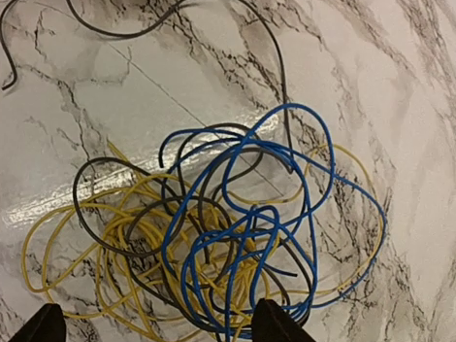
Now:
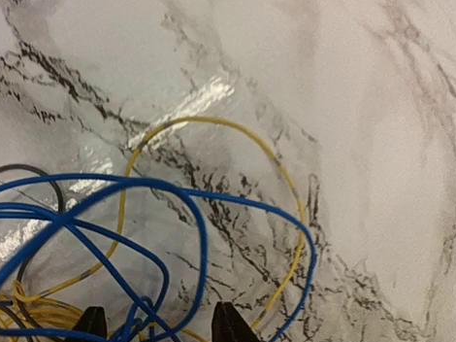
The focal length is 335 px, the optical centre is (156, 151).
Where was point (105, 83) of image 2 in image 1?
[296, 97]
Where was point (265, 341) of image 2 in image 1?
[343, 289]
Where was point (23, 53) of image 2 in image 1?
[249, 60]
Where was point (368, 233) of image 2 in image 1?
[411, 236]
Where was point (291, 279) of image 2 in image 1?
[366, 249]
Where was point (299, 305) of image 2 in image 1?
[366, 270]
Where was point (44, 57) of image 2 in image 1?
[262, 68]
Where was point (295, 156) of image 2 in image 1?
[383, 174]
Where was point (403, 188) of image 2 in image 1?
[435, 214]
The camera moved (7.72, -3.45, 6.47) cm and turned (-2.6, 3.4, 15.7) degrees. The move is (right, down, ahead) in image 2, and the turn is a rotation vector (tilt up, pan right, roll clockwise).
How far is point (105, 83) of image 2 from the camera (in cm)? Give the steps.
In image 1: (296, 97)
Lens distortion: too large to triangulate
Depth ≈ 12.0 cm
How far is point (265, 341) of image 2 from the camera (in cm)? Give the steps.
In image 1: (343, 289)
Lens distortion: too large to triangulate
Depth ≈ 11.8 cm
